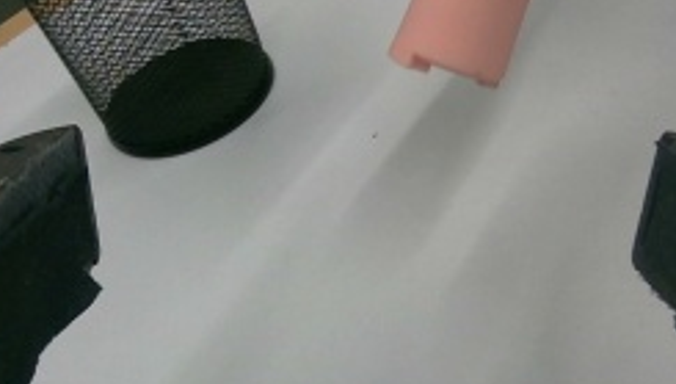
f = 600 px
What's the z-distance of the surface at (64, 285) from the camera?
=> 8.2 cm, roughly.
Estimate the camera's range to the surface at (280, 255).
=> About 20.2 cm.
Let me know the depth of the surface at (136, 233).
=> Depth: 22.6 cm.
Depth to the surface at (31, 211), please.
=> I'd say 7.5 cm.
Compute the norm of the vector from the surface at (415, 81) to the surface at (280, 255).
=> 9.7 cm
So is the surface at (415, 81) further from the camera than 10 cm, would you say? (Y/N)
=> Y
